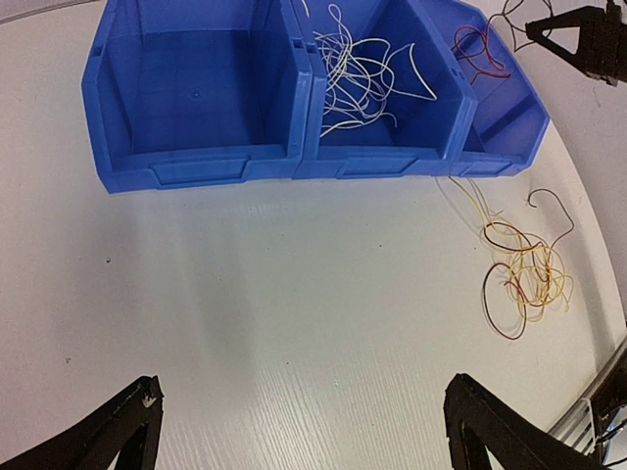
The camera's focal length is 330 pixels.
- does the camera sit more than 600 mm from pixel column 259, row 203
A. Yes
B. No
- B
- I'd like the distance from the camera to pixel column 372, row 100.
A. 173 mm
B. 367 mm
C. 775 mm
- B
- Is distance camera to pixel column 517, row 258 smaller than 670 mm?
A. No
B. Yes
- B
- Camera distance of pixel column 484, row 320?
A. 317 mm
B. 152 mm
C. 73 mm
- A
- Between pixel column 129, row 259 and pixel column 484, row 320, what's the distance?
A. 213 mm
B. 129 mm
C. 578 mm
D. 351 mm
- D
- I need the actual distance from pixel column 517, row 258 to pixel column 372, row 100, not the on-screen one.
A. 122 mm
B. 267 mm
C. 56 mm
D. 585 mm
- B
